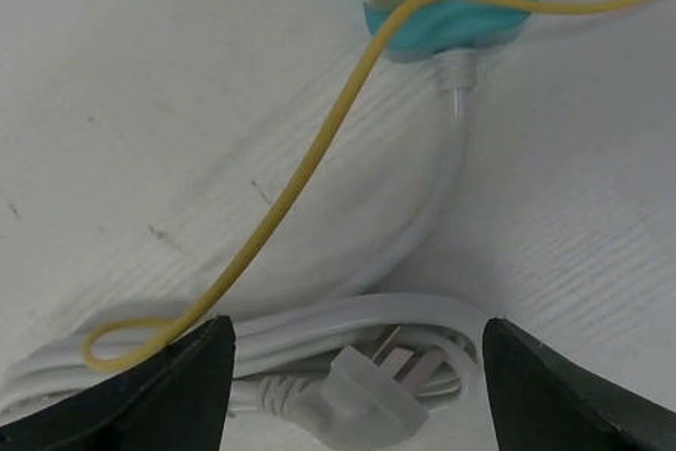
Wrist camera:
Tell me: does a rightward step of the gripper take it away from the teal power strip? No.
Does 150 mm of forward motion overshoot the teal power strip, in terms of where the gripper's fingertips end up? Yes.
